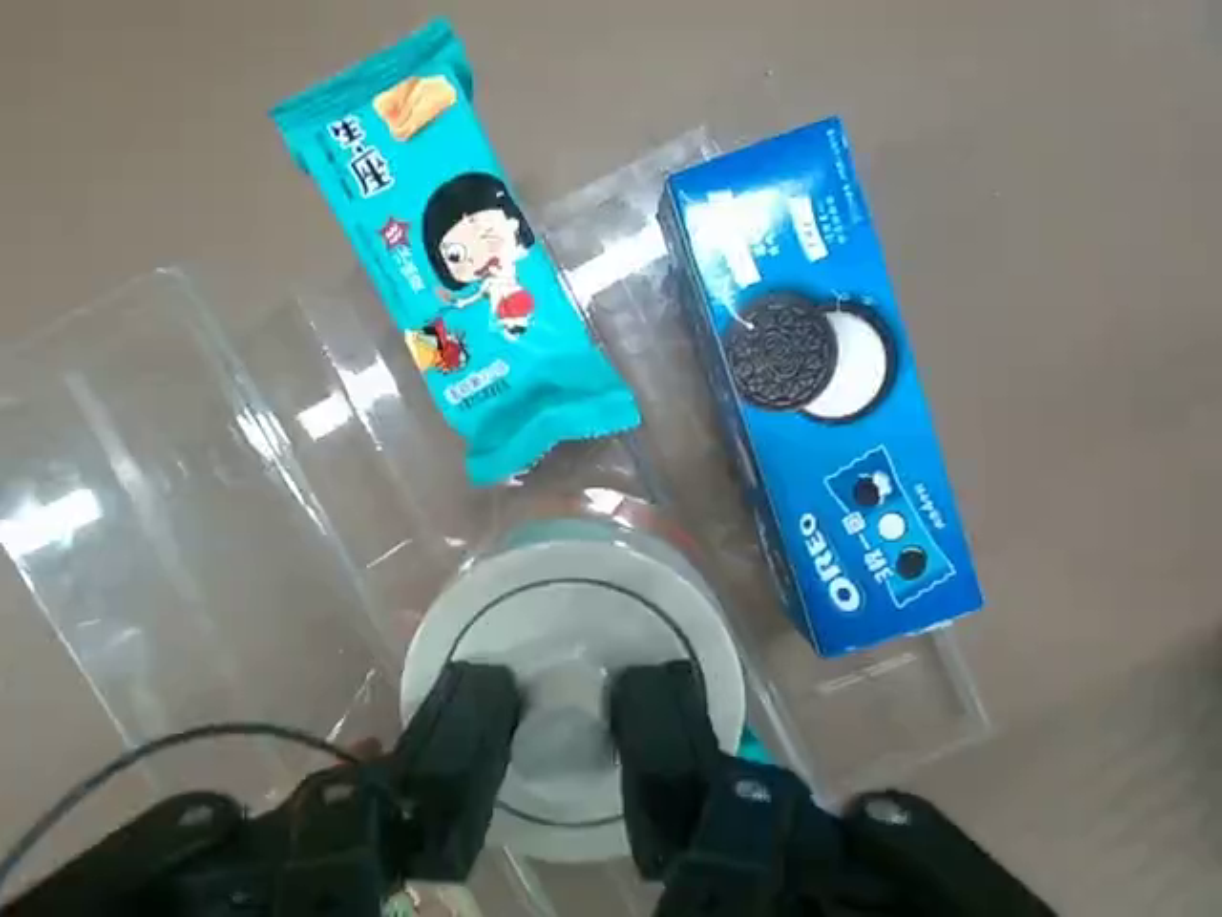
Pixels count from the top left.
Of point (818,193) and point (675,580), point (818,193) is lower.
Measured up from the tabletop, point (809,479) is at 8.3 centimetres.
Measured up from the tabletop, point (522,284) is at 12.6 centimetres.
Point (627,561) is 17.6 centimetres above the tabletop.
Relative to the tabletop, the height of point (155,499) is 0.0 centimetres.
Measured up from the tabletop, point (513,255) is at 12.6 centimetres.
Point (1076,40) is 0.0 centimetres above the tabletop.
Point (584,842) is 18.0 centimetres above the tabletop.
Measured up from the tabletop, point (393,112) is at 12.4 centimetres.
